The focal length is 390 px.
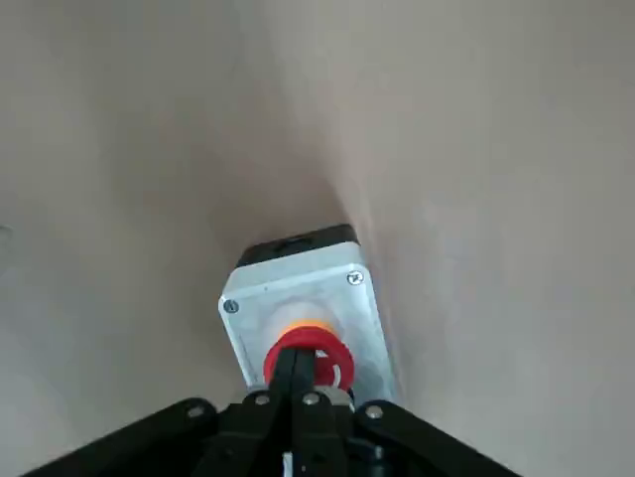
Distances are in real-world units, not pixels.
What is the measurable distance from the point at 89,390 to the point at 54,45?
225mm

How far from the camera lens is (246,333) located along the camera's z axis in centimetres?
18.1

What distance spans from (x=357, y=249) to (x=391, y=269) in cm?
6.2

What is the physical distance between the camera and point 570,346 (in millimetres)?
258

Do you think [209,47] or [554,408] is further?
[554,408]

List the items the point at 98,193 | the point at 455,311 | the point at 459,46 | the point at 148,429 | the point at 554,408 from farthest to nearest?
the point at 554,408 > the point at 455,311 > the point at 98,193 > the point at 459,46 > the point at 148,429

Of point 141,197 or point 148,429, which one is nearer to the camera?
point 148,429

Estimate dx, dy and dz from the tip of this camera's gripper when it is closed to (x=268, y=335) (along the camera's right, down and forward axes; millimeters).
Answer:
(-16, -8, 25)

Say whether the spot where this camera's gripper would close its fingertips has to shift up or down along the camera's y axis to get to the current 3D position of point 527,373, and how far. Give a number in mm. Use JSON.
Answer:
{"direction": "down", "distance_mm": 39}

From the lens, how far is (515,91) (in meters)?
0.206

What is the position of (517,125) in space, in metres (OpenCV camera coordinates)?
(0.110, -0.065, 0.212)

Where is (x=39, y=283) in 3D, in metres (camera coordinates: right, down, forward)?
(-0.182, 0.026, 0.248)

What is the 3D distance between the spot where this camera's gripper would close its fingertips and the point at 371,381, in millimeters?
49

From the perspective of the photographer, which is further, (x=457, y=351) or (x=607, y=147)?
(x=457, y=351)

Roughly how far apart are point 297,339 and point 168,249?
11.8cm

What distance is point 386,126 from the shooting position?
21.3 cm

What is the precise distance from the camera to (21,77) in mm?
207

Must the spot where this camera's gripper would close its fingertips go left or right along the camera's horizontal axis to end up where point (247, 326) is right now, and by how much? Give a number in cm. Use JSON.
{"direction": "left", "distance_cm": 2.5}

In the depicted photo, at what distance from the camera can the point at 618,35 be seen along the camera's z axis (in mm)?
196

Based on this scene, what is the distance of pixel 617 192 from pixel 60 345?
37.0 cm

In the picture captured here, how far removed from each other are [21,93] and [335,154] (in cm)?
17.6

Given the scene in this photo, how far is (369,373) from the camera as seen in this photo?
186 millimetres

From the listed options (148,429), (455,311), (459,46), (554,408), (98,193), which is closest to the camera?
(148,429)

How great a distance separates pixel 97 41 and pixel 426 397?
0.299 meters

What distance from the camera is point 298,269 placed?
18.1cm

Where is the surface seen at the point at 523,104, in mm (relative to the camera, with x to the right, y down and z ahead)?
(111, -76, 208)

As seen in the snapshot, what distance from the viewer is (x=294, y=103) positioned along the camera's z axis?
0.210 metres
